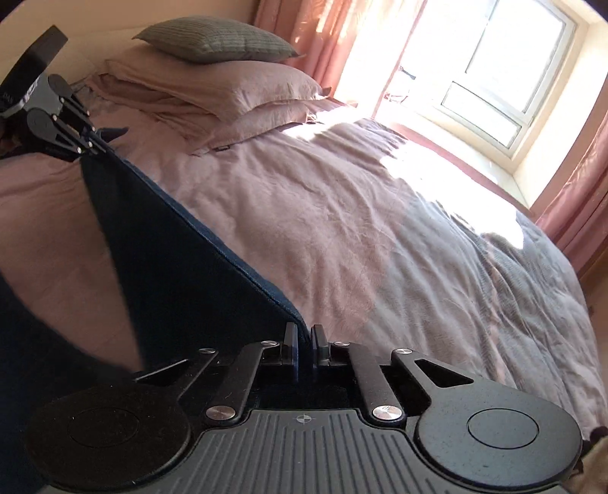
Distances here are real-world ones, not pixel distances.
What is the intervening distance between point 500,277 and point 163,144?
2.792ft

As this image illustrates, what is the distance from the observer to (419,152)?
955 millimetres

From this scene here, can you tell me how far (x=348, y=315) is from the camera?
37.1 cm

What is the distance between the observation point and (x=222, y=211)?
0.439 meters

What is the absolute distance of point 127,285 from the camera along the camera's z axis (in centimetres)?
27.6

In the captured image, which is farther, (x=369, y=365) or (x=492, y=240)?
(x=492, y=240)

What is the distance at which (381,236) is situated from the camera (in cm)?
51.2

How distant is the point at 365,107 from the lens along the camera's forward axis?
53.80 inches

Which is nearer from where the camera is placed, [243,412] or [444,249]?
[243,412]

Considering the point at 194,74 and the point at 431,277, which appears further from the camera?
the point at 194,74

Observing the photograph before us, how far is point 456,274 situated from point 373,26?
1443 millimetres

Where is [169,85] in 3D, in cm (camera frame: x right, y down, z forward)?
(-37.4, -48.5, 59.0)

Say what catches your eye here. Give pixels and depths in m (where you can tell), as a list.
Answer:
- grey cushion (213,40): 0.529 m
- bright window (506,64)
- jeans (183,266)
- grey blanket (494,288): 0.518 m

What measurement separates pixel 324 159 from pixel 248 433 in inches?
26.46

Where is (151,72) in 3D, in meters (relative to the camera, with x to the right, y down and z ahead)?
(-0.466, -0.573, 0.607)

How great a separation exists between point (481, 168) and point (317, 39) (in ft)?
4.217

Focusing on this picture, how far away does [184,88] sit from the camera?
57.6 centimetres

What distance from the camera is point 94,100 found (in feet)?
1.971
